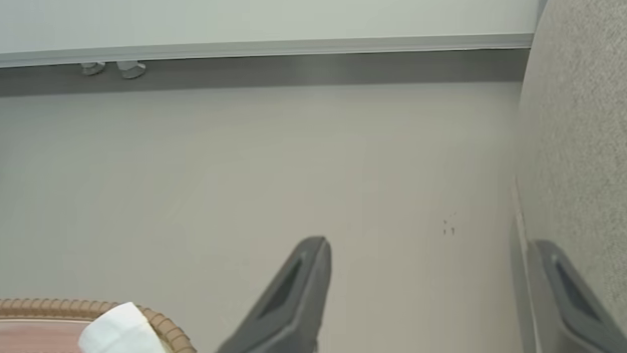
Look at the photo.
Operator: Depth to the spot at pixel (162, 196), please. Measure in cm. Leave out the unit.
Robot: 61
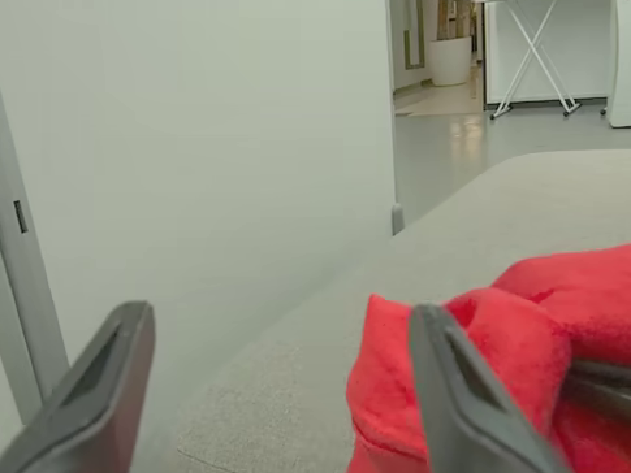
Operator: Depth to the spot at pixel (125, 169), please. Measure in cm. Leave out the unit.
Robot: 80
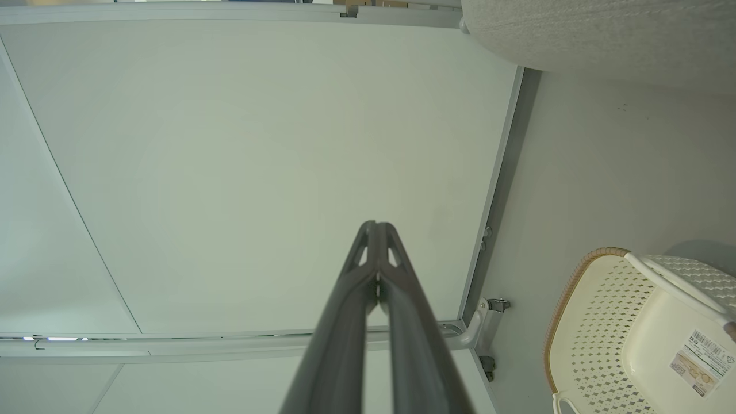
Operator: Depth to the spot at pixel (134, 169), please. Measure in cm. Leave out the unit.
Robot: 72
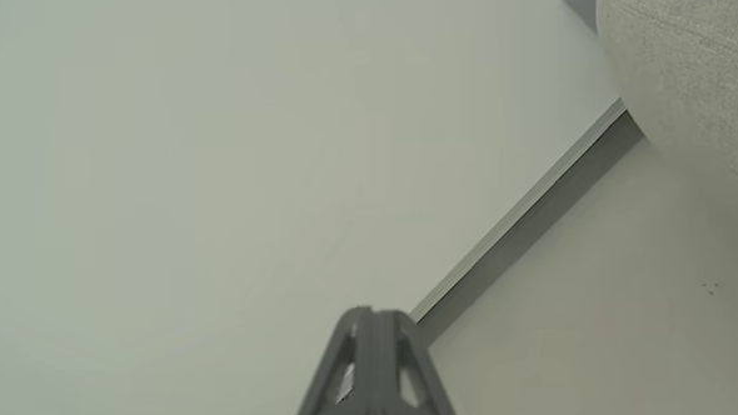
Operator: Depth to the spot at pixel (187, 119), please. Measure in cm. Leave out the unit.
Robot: 72
